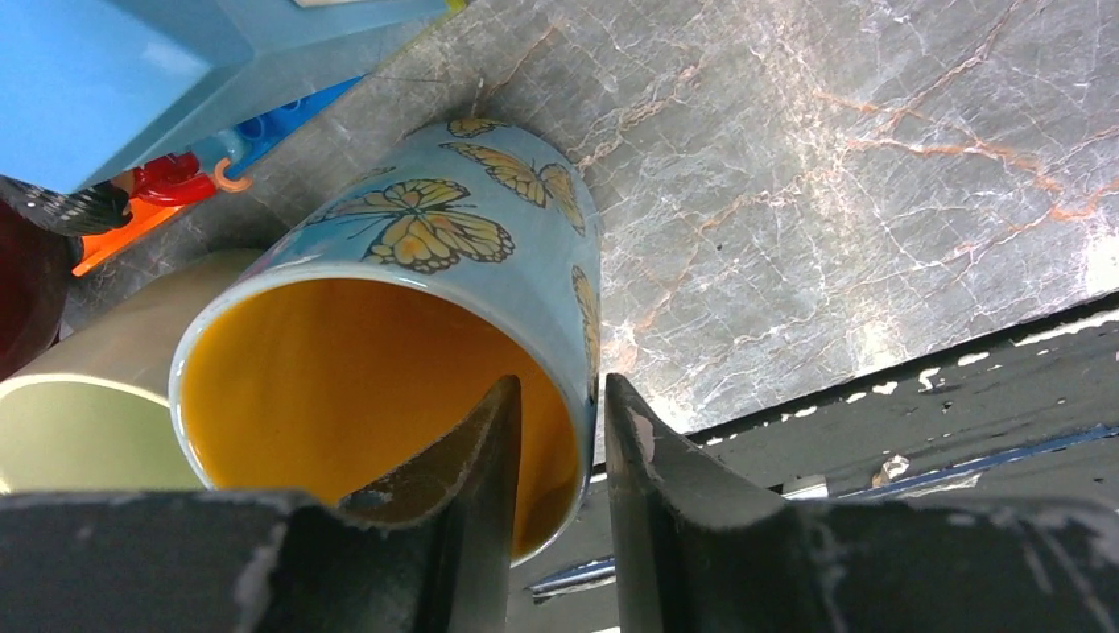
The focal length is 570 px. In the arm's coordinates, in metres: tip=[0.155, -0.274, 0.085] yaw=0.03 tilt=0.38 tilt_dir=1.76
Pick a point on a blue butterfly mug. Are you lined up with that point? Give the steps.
Blue butterfly mug: at (528, 277)
Going straight down, the gripper lands at: (561, 389)
Gap right in the image ≈ -0.004 m
Gap up in the image ≈ 0.041 m
Image right, in the arm's axes = (cos(yaw), sin(yaw)) = (cos(0.03), sin(0.03)) = (1.000, 0.030)
Image up, in the arm's axes = (-sin(yaw), cos(yaw)) = (-0.030, 1.000)
Move = gap right × image right + gap up × image up = -0.004 × (1.000, 0.030) + 0.041 × (-0.030, 1.000) = (-0.005, 0.041) m
New position = tip + move = (0.155, -0.274) + (-0.005, 0.041) = (0.150, -0.233) m
Distance to move = √((-0.005)² + 0.041²) = 0.041 m
Lined up (within 0.02 m)? 0.041 ≥ 0.02, so no
